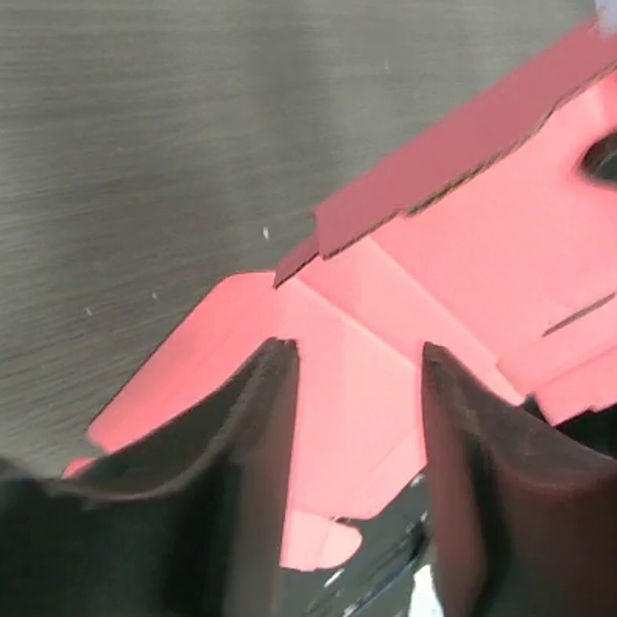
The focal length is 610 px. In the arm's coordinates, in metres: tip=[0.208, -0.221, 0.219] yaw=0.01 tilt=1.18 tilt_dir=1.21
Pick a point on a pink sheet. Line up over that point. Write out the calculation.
Pink sheet: at (553, 279)
Spot straight below the gripper: (86, 369)
Error right in the picture: about 0.098 m
Error up in the picture: about 0.030 m
Picture right, in the arm's axes = (cos(yaw), sin(yaw)) = (cos(0.01), sin(0.01)) = (1.000, 0.010)
Picture up, in the arm's axes = (-sin(yaw), cos(yaw)) = (-0.010, 1.000)
Move = error right * picture right + error up * picture up = 0.098 * (1.000, 0.010) + 0.030 * (-0.010, 1.000) = (0.098, 0.031) m
Goal = tip + move = (0.208, -0.221) + (0.098, 0.031) = (0.306, -0.190) m
Distance to move = sqrt(0.098^2 + 0.031^2) = 0.103 m
Lined up before the move (within 0.02 m)? 0.103 >= 0.02, so no
